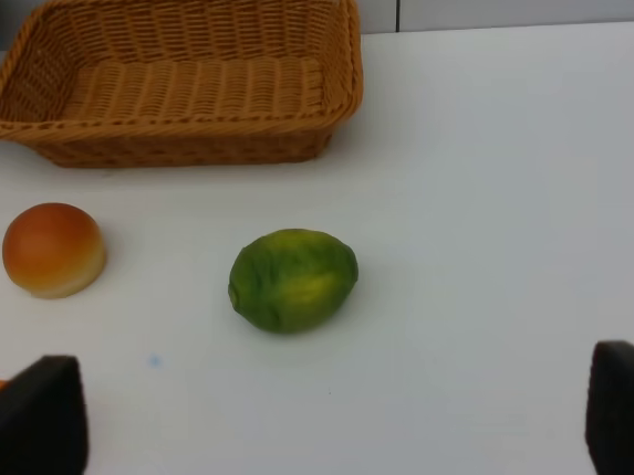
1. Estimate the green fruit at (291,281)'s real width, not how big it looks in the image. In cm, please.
I'd say 8.1 centimeters.
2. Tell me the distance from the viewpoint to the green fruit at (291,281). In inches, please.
Maybe 15.7 inches.
